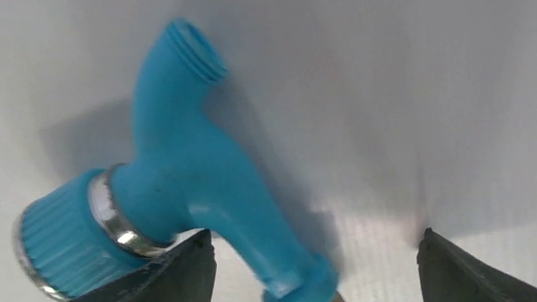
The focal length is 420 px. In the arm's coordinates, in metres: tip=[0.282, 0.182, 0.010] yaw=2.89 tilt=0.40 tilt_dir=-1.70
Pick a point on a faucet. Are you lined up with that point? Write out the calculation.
Faucet: pixel (107, 223)
Where the gripper would land: (317, 237)
Gap right in the image ≈ -0.057 m
Gap up in the image ≈ 0.021 m
Image right, in the arm's axes = (cos(yaw), sin(yaw)) = (cos(2.89), sin(2.89)) = (-0.969, 0.249)
Image up, in the arm's axes = (-sin(yaw), cos(yaw)) = (-0.249, -0.969)
Move = gap right × image right + gap up × image up = -0.057 × (-0.969, 0.249) + 0.021 × (-0.249, -0.969) = (0.050, -0.035) m
New position = tip + move = (0.282, 0.182) + (0.050, -0.035) = (0.332, 0.147) m
Length of the move = √(0.050² + (-0.035)²) = 0.061 m
Lined up (within 0.02 m)? 0.061 ≥ 0.02, so no
